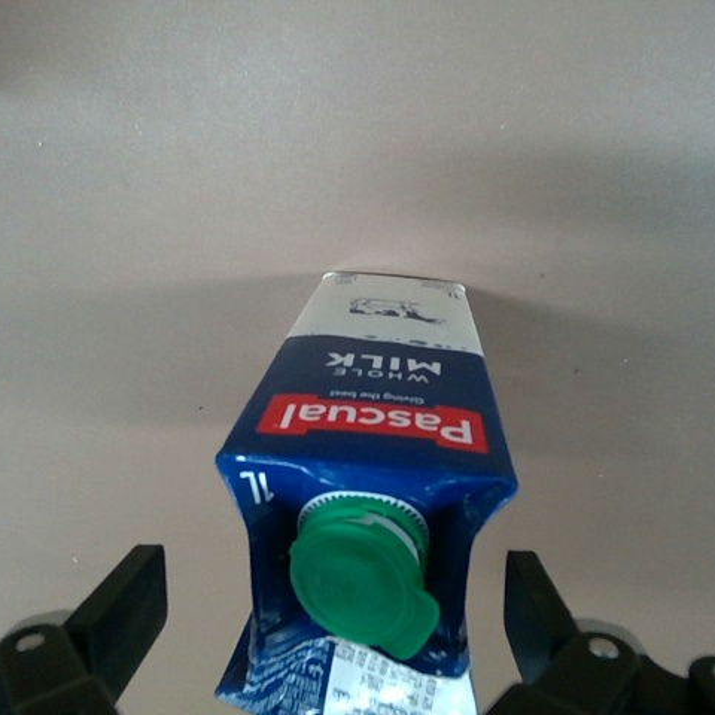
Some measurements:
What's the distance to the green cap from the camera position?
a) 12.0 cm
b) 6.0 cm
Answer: a
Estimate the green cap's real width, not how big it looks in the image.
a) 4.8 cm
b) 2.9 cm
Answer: b
